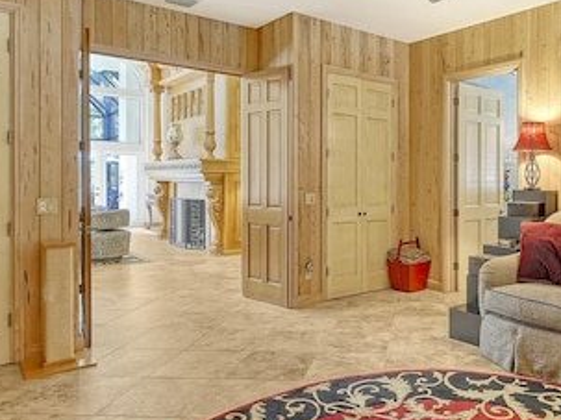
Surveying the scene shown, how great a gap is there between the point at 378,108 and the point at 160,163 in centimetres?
589

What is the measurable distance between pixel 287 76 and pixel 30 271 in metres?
2.53

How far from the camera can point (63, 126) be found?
3.84m

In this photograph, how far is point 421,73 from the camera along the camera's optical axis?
522cm

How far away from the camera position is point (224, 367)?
3.43m

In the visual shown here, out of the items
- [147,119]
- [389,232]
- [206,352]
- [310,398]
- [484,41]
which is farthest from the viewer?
[147,119]

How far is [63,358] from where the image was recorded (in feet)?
11.9

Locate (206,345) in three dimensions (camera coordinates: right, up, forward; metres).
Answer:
(-0.48, -0.98, 3.92)

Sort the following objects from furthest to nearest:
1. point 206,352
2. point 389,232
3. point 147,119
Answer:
point 147,119 > point 389,232 > point 206,352

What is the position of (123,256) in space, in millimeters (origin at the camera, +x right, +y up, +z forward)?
(-2219, -673, 8338)

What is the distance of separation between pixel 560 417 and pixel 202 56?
426 cm

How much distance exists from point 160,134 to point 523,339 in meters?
9.75

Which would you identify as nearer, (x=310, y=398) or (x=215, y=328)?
(x=310, y=398)

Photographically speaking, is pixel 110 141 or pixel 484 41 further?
pixel 110 141

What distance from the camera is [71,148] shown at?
12.7 ft

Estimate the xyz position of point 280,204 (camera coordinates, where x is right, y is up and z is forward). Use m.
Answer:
(0.04, 0.06, 4.94)

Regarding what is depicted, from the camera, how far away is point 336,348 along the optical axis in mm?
3614

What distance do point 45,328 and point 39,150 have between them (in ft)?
3.80

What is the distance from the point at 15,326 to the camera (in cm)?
377

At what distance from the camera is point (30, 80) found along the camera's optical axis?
12.3ft

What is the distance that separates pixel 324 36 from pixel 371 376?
3272 mm

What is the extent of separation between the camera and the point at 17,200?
3.75 metres

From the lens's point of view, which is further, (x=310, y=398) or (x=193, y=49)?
(x=193, y=49)
